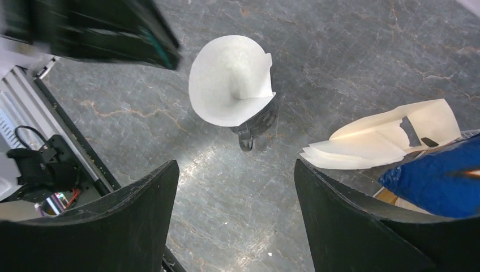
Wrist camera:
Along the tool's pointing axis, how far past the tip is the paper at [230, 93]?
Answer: About 7.8 in.
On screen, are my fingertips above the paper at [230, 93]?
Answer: No.
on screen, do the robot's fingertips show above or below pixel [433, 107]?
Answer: Below.
